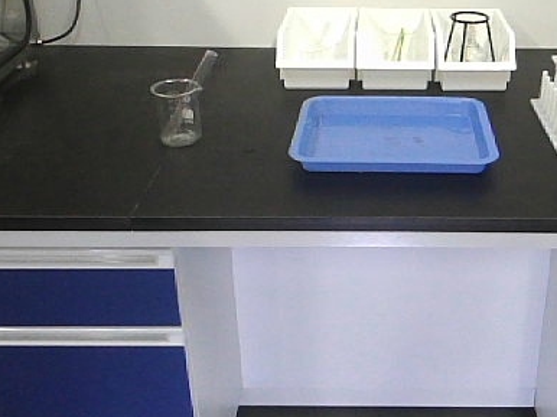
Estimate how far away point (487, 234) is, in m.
1.024
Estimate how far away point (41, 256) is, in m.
1.071
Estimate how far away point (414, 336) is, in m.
1.558
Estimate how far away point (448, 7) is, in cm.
160.3
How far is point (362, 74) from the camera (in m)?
1.424
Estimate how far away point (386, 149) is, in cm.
119.5
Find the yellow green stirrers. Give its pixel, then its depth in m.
(398, 49), 1.564 m
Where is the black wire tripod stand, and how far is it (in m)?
(466, 18), 1.562 m
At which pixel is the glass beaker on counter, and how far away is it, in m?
(179, 98), 1.201 m
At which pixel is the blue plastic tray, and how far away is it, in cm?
(332, 134), 123.9 cm
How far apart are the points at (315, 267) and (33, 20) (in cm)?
87.3
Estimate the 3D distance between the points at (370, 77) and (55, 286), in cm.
67.7
